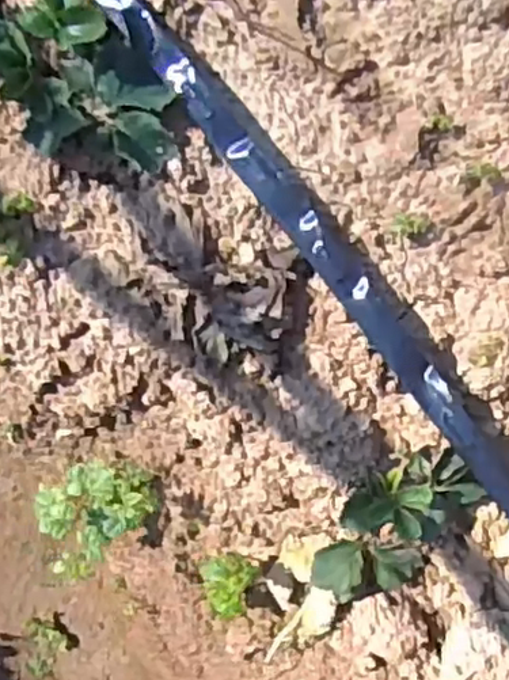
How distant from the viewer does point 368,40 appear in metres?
0.685

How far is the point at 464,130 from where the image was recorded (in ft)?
2.229

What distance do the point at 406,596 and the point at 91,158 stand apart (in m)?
0.412

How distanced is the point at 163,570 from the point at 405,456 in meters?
0.265

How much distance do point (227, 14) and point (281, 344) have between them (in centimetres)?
25.0

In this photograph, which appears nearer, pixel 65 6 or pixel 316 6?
pixel 65 6

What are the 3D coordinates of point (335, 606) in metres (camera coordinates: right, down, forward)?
(0.062, 0.204, 0.637)

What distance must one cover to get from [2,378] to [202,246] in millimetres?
214

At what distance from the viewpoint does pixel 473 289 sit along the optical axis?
26.04 inches

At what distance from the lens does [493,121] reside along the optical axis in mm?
676

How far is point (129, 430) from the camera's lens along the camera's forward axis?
724 millimetres

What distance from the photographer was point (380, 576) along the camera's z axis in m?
0.634

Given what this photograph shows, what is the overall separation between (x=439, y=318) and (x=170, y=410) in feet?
0.732

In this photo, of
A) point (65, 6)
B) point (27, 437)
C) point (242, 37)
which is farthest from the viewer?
point (27, 437)

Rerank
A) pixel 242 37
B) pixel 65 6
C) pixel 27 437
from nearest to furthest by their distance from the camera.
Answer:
pixel 65 6
pixel 242 37
pixel 27 437

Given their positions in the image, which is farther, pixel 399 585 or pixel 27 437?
pixel 27 437

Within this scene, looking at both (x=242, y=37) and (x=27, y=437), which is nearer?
(x=242, y=37)

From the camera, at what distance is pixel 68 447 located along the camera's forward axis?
74.8 centimetres

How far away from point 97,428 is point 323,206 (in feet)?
0.870

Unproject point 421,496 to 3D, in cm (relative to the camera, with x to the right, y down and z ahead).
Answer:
(11.7, 11.0, 58.8)

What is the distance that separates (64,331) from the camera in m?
0.677

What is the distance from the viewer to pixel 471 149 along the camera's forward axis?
2.201 feet

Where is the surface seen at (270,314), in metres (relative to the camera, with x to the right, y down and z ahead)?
(0.012, -0.017, 0.629)
